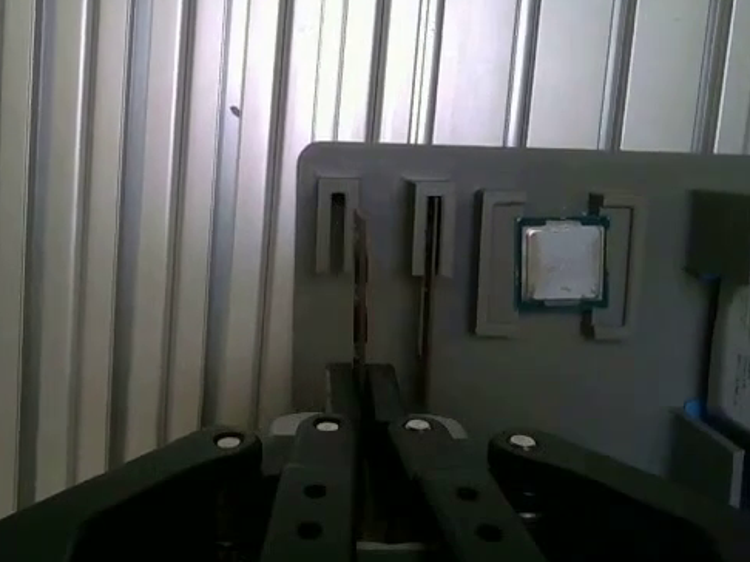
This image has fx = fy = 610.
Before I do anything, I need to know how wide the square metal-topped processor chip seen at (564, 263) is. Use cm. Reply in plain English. roughly 3.5 centimetres
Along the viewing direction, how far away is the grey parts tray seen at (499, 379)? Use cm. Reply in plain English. 25.5 centimetres, roughly.
